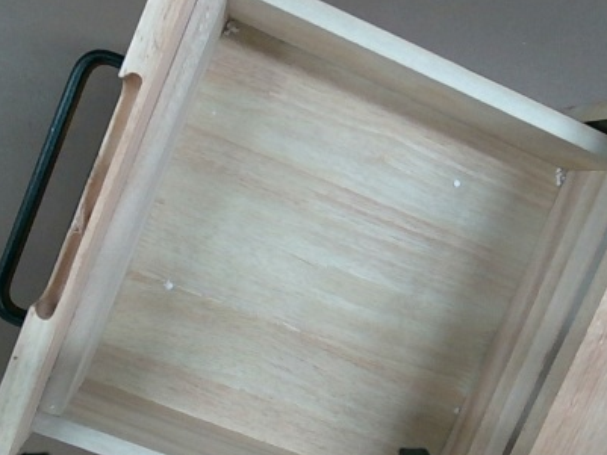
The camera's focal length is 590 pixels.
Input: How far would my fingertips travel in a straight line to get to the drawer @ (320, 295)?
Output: ~9.6 in
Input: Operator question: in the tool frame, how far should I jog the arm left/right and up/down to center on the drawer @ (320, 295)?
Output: 2.0 in to the right, 0.9 in down
